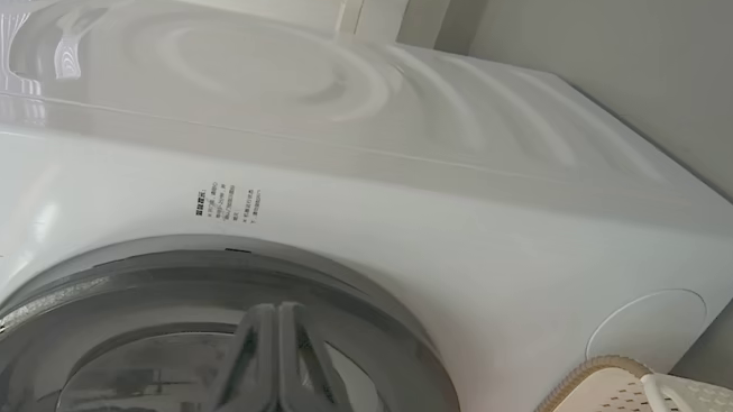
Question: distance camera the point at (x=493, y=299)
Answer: 46.3 cm, roughly.

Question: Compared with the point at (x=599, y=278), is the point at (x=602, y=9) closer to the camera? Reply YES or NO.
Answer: NO

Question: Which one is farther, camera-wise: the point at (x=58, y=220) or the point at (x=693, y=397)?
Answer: Farther: the point at (x=693, y=397)

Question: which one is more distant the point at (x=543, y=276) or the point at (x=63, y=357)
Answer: The point at (x=543, y=276).

